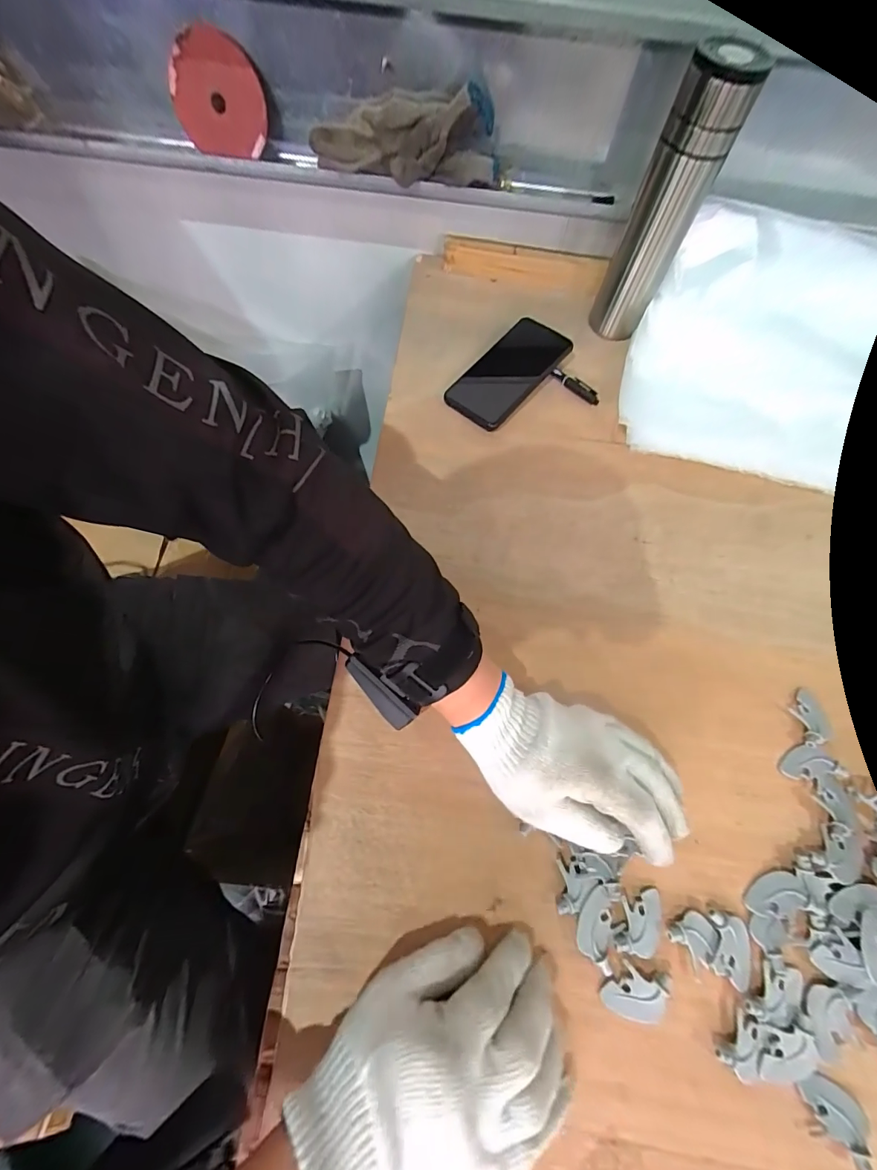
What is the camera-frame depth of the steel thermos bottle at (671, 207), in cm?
45.2
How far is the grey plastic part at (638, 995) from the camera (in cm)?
29.5
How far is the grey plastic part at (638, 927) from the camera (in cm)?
31.1
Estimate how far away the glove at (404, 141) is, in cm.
48.8
